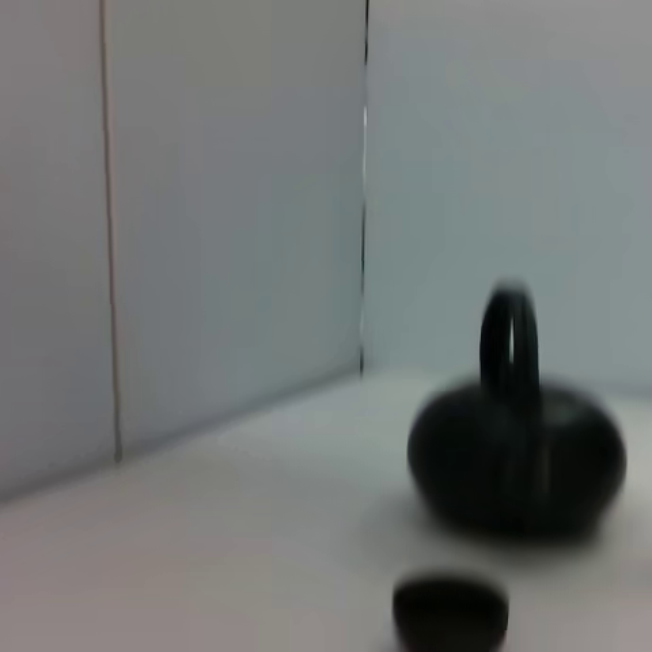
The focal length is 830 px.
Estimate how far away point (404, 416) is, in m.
0.793
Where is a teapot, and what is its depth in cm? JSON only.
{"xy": [516, 459], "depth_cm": 45.1}
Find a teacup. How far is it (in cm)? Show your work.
Location: (450, 613)
Endpoints: (393, 611), (508, 611)
Apparent size = 508 − 393 = 115 px
Real size ≈ 4.9 cm
Distance from the camera = focal length × real size ÷ apparent size = 830 × 4.9 ÷ 115 = 35.4 cm
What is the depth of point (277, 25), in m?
0.788
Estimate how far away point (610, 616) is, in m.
0.407
